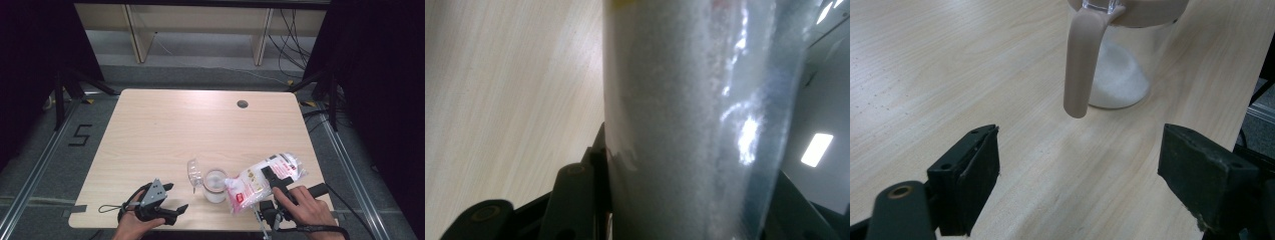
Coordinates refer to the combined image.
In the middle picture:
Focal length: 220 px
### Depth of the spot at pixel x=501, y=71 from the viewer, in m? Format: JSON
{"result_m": 0.194}

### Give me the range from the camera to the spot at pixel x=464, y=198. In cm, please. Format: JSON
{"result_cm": 22.2}

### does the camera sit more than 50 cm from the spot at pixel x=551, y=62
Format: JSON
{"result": false}

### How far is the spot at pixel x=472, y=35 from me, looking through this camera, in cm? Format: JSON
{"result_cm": 16.1}

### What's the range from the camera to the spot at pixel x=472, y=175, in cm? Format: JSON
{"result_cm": 21.7}

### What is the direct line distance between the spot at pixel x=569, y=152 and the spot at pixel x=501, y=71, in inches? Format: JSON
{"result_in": 7.8}

